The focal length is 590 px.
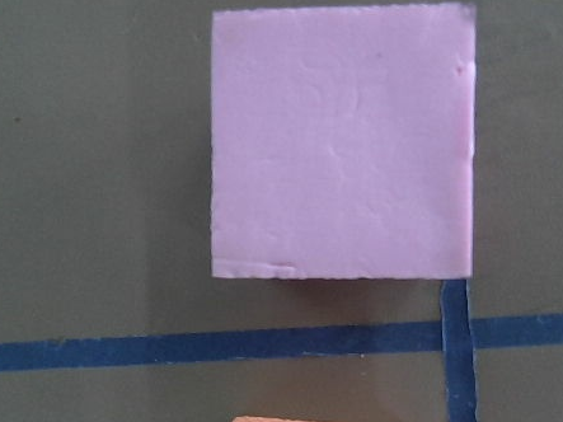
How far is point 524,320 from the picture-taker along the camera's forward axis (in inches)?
7.23

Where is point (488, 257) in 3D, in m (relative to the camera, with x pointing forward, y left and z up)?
(0.186, -0.066, -0.015)

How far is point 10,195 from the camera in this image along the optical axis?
19.9 cm

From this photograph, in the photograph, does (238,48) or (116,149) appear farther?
(116,149)

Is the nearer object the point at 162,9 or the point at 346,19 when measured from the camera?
the point at 346,19

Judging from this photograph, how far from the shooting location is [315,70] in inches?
5.27

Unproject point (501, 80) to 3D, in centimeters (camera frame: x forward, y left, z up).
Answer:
(18.9, -7.0, 4.1)

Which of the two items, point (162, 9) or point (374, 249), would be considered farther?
point (162, 9)

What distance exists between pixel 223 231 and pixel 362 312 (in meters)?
0.071

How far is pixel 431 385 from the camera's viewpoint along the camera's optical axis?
184 millimetres

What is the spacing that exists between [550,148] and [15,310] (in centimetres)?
18.2

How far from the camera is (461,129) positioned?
0.131m

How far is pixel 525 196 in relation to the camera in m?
0.186

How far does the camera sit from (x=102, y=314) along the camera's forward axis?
194 mm

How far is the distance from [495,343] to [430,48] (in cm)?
10.0

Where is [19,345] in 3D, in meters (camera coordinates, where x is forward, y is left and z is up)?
(0.195, 0.087, -0.045)

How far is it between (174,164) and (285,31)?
0.075 meters

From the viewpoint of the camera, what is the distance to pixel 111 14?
200 mm

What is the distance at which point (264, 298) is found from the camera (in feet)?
0.623

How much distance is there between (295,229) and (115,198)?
8.7cm

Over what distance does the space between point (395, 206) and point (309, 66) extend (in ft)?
0.121
